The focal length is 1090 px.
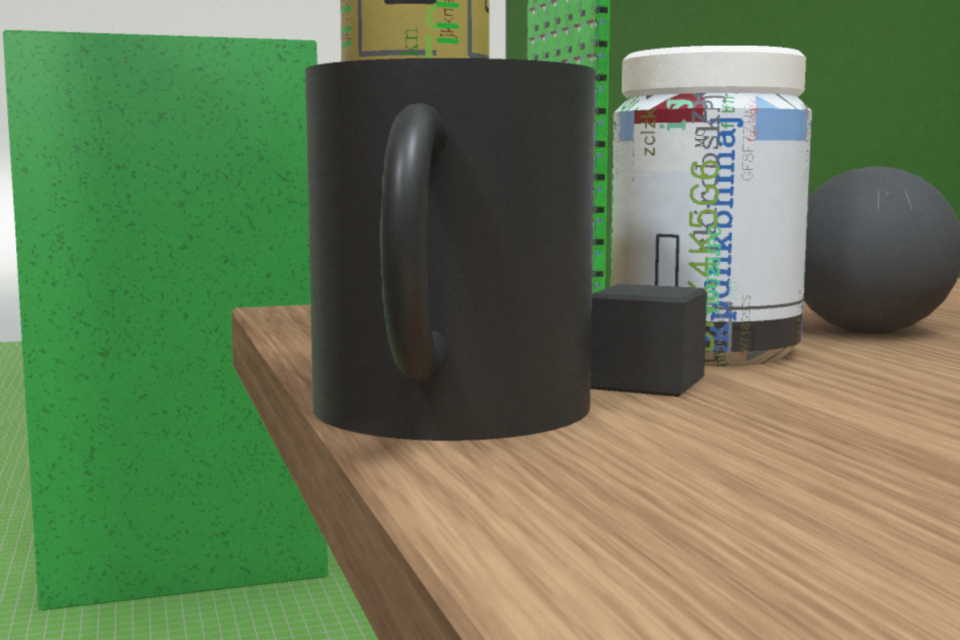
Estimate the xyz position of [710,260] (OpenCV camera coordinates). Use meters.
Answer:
(0.076, -0.020, 0.359)

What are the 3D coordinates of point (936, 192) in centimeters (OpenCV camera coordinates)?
(17.6, -4.9, 41.7)

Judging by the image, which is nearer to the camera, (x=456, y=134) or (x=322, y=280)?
(x=456, y=134)

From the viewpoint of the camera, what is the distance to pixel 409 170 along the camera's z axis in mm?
229

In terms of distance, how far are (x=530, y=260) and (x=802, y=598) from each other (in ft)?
0.394

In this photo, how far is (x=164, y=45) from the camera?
1753mm

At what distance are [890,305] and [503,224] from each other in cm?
20.9

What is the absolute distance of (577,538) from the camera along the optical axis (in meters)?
0.202

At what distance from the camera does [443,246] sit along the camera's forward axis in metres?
0.265

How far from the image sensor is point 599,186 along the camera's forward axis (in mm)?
2710

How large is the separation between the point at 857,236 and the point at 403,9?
0.188 meters

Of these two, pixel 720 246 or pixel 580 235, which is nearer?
pixel 580 235

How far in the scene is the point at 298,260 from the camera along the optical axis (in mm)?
1868

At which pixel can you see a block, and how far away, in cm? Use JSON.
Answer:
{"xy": [648, 339], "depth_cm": 32.2}

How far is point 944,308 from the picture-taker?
0.514m

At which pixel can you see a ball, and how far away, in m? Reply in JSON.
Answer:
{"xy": [879, 250], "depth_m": 0.404}

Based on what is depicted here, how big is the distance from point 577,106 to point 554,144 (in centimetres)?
1.4

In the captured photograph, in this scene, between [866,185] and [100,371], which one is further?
[100,371]

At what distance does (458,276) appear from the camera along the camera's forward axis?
266 mm
